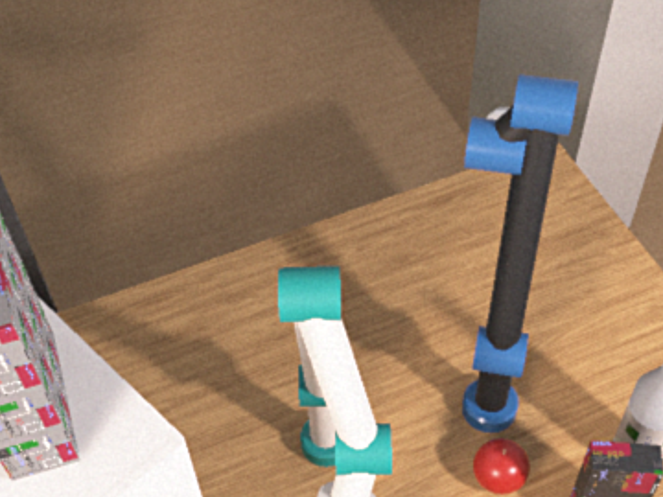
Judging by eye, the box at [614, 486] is 1.33 meters from the camera.
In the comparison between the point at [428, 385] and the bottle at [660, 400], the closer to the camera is the bottle at [660, 400].
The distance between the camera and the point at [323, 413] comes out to 1.43 meters.
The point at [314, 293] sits 1.05 meters from the camera.
